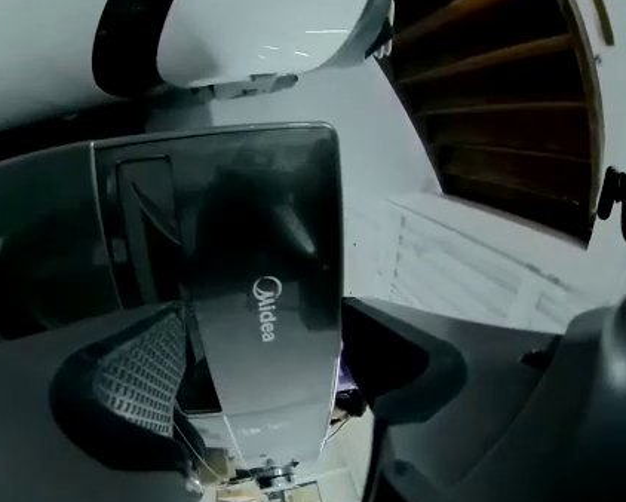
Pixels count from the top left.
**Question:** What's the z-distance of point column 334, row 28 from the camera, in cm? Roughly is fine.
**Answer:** 22 cm.

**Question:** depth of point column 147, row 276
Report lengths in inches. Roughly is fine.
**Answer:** 4 in.

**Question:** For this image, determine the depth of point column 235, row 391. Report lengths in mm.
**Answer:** 148 mm.

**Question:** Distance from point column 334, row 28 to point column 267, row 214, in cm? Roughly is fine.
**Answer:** 32 cm.

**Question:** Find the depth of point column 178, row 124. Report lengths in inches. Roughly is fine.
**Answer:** 45 in.

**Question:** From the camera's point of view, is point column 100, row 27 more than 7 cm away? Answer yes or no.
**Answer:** Yes.

